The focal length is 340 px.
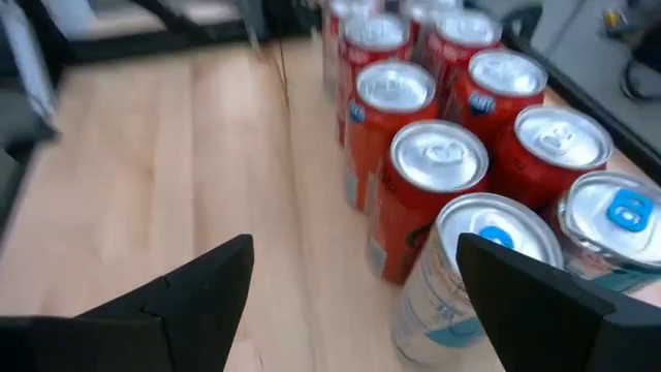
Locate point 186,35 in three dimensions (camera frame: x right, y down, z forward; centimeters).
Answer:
(-24.2, -26.1, 56.5)

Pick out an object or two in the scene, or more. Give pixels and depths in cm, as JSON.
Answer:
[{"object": "silver-and-blue can", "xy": [436, 293], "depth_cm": 15.6}]

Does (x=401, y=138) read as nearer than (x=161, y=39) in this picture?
Yes

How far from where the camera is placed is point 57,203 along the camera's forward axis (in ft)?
1.23

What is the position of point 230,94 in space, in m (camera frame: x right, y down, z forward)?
(-0.145, -0.140, 0.495)

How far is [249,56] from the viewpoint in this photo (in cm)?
55.8

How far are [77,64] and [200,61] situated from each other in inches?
8.01

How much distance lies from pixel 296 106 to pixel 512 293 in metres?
0.36

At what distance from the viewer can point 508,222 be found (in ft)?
0.49

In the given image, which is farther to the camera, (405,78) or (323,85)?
(323,85)

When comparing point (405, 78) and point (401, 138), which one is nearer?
point (401, 138)

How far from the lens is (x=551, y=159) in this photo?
0.628ft

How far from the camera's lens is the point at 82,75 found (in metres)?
0.53

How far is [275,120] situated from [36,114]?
34.4cm

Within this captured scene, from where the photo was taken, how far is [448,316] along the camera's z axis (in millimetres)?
159

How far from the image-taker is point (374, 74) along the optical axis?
0.24 metres

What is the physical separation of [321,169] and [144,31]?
18.47 inches

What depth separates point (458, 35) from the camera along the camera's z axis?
0.898 ft
